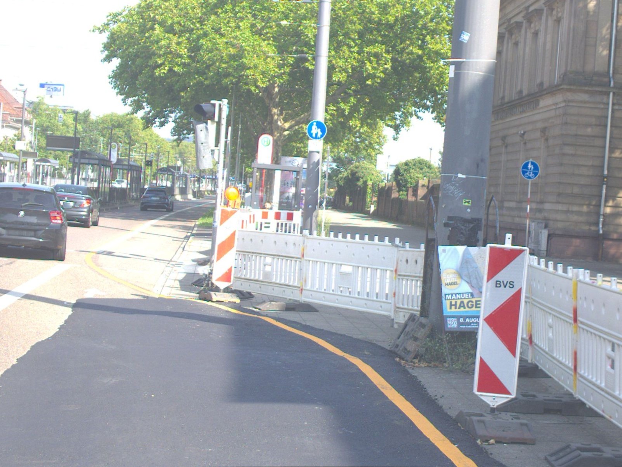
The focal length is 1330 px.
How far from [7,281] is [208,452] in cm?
1265

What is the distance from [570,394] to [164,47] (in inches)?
1771

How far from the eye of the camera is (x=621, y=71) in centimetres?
4119

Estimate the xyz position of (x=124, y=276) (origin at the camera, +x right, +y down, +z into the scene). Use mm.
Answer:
(-3170, 722, 22647)

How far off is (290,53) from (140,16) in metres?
9.99

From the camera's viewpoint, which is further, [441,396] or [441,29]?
[441,29]

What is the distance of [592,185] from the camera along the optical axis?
1622 inches

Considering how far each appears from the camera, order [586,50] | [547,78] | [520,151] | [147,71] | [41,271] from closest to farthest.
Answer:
[41,271]
[586,50]
[547,78]
[520,151]
[147,71]

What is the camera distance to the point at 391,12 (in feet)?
187

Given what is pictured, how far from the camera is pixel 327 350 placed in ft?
41.8

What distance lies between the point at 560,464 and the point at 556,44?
126ft

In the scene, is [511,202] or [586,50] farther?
[511,202]

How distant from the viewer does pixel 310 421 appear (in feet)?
29.1

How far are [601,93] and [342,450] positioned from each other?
34706 mm

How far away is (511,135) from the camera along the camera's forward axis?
170 feet

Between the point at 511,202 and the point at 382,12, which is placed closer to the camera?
the point at 511,202

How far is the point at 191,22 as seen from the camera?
54.9 meters

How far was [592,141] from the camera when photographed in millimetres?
41212

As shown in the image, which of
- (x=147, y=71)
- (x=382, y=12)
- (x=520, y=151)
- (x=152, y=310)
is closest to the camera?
(x=152, y=310)

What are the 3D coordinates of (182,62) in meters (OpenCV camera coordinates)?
(-5.34, -7.02, 55.17)

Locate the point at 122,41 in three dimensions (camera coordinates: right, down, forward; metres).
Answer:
(-8.76, -8.86, 61.72)

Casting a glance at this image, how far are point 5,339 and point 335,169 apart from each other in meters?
26.2

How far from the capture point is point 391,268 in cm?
1679
